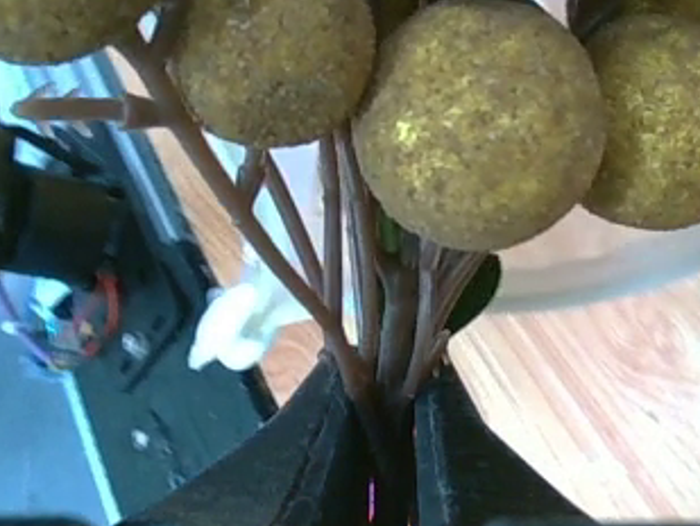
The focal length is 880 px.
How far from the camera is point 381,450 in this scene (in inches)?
4.95

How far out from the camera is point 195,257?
501 millimetres

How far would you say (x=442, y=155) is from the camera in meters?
0.087

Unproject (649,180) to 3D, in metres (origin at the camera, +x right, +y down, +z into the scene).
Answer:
(0.035, -0.010, 0.100)

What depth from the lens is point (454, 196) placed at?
3.46 inches

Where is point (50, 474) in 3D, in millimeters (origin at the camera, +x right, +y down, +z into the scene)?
(-181, 129, 553)

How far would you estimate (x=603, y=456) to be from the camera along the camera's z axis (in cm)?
30.4

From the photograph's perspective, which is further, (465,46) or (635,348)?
(635,348)

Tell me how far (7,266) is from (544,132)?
46.6 cm

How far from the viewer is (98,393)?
53.2 centimetres

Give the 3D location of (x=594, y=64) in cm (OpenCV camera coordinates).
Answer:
(2.9, -2.3, 10.2)

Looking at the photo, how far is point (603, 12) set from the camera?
0.373ft

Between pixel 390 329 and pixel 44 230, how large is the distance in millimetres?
415

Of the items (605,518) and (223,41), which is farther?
(605,518)

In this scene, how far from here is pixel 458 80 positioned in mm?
86

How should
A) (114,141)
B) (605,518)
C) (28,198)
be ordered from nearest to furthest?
1. (605,518)
2. (28,198)
3. (114,141)

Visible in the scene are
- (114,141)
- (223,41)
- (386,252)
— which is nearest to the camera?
(223,41)

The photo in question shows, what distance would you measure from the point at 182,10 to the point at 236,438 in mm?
377

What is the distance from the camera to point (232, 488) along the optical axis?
0.289 ft

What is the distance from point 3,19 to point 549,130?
0.050 meters

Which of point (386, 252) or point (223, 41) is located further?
point (386, 252)
